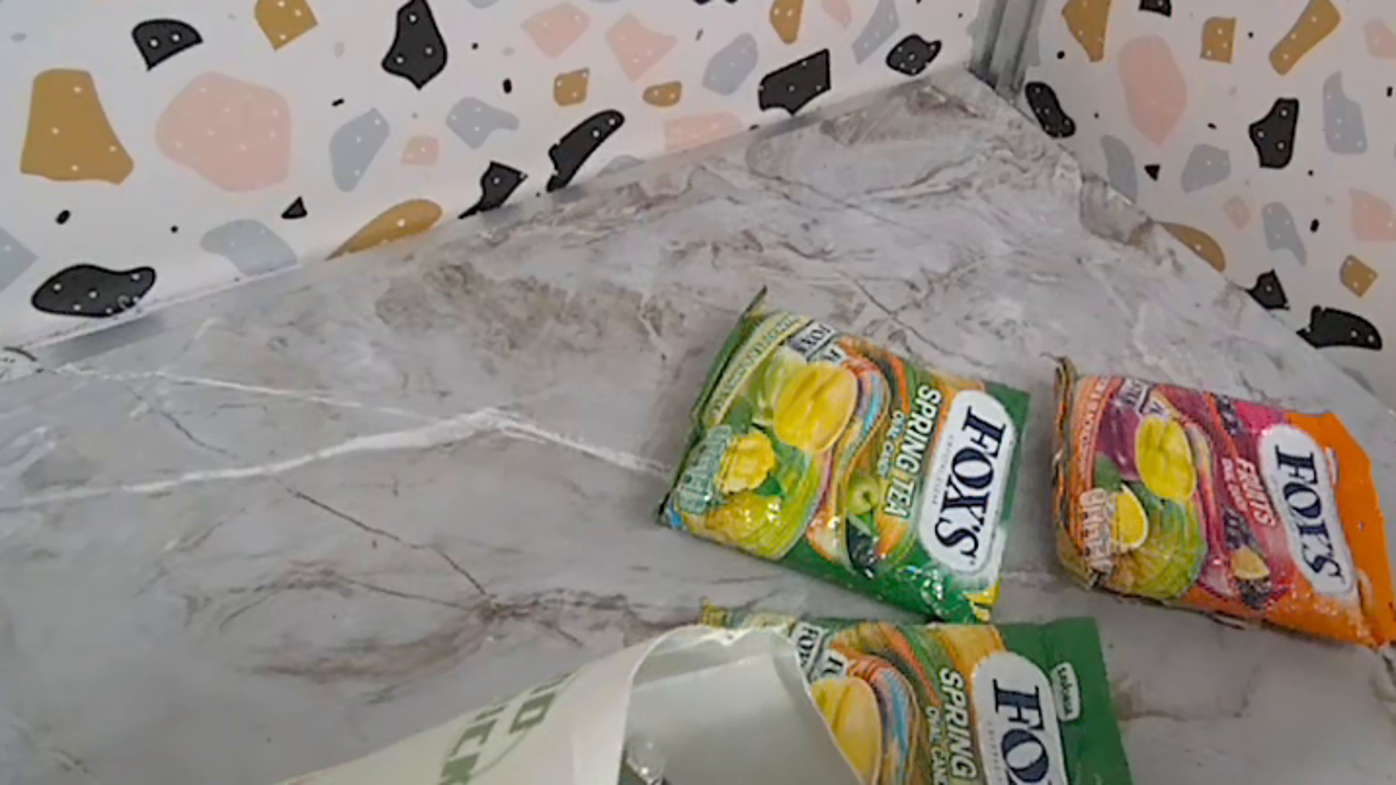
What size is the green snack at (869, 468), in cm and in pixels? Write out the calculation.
True size: about 14.0 cm
Endpoints: (699, 409), (1007, 517)
Size in the image = sqrt((1007 - 699)^2 + (517 - 409)^2) = 326 px
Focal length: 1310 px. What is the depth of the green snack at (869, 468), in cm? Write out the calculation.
Distance from the camera = focal length * true size / size in the image = 1310 * 14.0 / 326 = 56.3 cm
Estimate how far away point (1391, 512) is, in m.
0.656
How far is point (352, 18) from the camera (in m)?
0.597
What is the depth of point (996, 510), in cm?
57.1
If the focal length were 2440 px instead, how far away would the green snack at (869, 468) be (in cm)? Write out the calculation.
Distance from the camera = focal length * true size / size in the image = 2440 * 14.0 / 326 = 104.8 cm
